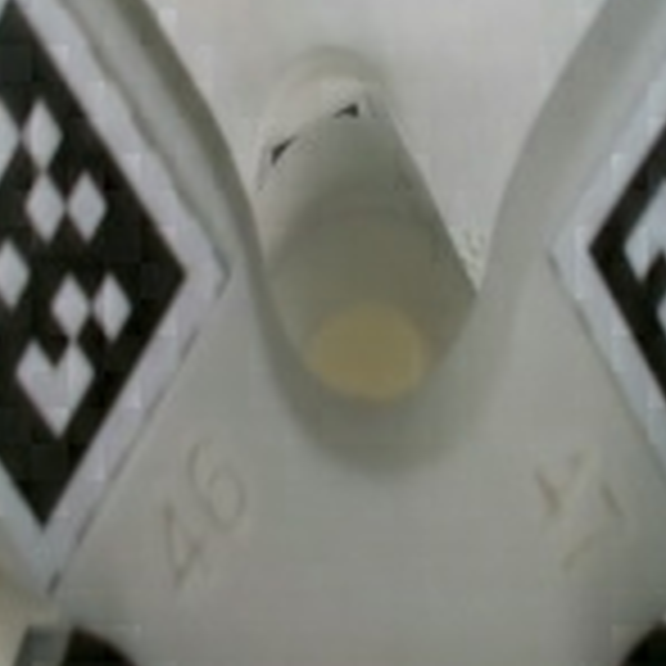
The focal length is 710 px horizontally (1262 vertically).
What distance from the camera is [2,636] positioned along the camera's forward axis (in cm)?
19.2

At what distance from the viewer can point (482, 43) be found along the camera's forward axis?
196 mm

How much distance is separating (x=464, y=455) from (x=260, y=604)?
0.020m

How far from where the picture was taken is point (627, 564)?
2.55 inches

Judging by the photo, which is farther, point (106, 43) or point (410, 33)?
point (410, 33)

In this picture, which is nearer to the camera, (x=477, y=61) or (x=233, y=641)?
(x=233, y=641)

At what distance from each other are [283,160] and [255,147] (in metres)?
0.033

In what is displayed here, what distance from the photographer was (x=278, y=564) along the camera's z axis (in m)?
0.064

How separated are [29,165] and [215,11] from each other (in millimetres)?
139

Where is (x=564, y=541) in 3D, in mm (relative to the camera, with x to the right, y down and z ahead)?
(21, 10, 64)

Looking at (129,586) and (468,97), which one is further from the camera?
(468,97)

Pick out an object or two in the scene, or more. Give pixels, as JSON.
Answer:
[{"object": "round central socket", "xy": [360, 246]}]

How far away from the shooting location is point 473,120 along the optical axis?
0.655 feet

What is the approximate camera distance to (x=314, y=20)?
0.190m

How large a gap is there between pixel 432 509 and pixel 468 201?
0.481ft

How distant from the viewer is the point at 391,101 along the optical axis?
19.6 cm

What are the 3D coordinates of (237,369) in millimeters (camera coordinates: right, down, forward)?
(-8, 2, 60)

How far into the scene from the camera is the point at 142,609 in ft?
0.211
